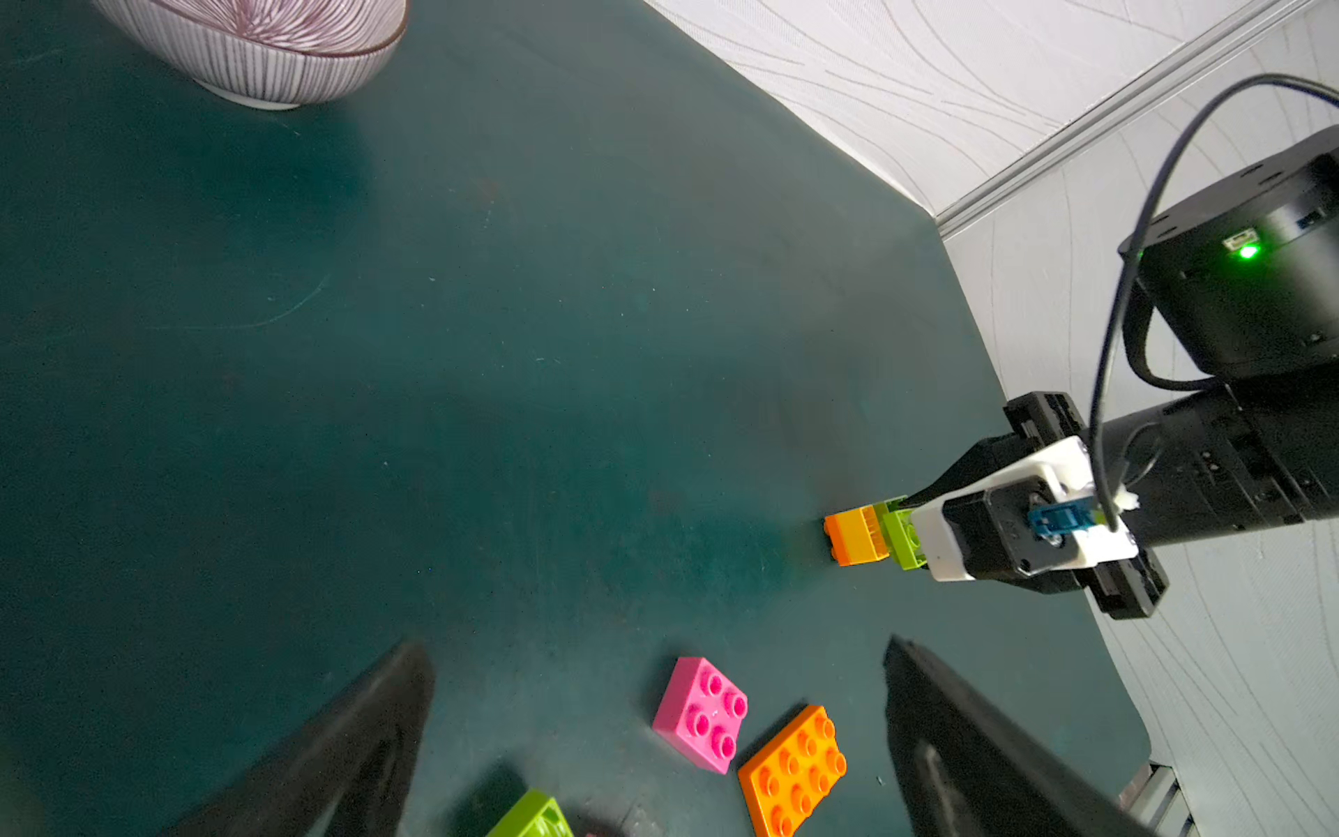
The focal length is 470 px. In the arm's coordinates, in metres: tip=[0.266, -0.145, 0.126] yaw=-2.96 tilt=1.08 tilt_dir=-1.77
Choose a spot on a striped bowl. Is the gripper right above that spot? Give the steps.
Striped bowl: at (276, 54)
Where the gripper would land: (492, 673)
Offset right in the image ~ -0.121 m
Offset up in the image ~ 0.176 m
Image right, in the arm's axes = (cos(yaw), sin(yaw)) = (cos(-2.96), sin(-2.96)) = (-0.984, -0.181)
Image up, in the arm's axes = (-sin(yaw), cos(yaw)) = (0.181, -0.984)
Move = offset right * image right + offset up * image up = -0.121 * (-0.984, -0.181) + 0.176 * (0.181, -0.984) = (0.151, -0.151) m
Target = tip + move = (0.266, -0.145) + (0.151, -0.151) = (0.417, -0.296) m
Length of the move = sqrt(0.151**2 + (-0.151)**2) = 0.214 m
Lined up (within 0.02 m)? 0.214 >= 0.02, so no
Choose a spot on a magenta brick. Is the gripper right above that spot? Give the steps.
Magenta brick: at (704, 704)
Where the gripper would land: (492, 673)
Offset right in the image ~ 0.088 m
Offset up in the image ~ -0.012 m
Image right, in the arm's axes = (cos(yaw), sin(yaw)) = (cos(-2.96), sin(-2.96)) = (-0.984, -0.181)
Image up, in the arm's axes = (-sin(yaw), cos(yaw)) = (0.181, -0.984)
Move = offset right * image right + offset up * image up = 0.088 * (-0.984, -0.181) + (-0.012) * (0.181, -0.984) = (-0.089, -0.004) m
Target = tip + move = (0.266, -0.145) + (-0.089, -0.004) = (0.177, -0.149) m
Length of the move = sqrt((-0.089)**2 + (-0.004)**2) = 0.089 m
Lined up (within 0.02 m)? 0.089 >= 0.02, so no
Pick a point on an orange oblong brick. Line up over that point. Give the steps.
Orange oblong brick: at (788, 777)
Where the gripper would land: (492, 673)
Offset right in the image ~ 0.145 m
Offset up in the image ~ -0.042 m
Image right, in the arm's axes = (cos(yaw), sin(yaw)) = (cos(-2.96), sin(-2.96)) = (-0.984, -0.181)
Image up, in the arm's axes = (-sin(yaw), cos(yaw)) = (0.181, -0.984)
Move = offset right * image right + offset up * image up = 0.145 * (-0.984, -0.181) + (-0.042) * (0.181, -0.984) = (-0.150, 0.015) m
Target = tip + move = (0.266, -0.145) + (-0.150, 0.015) = (0.116, -0.130) m
Length of the move = sqrt((-0.150)**2 + 0.015**2) = 0.151 m
Lined up already (within 0.02 m)? 0.151 >= 0.02, so no
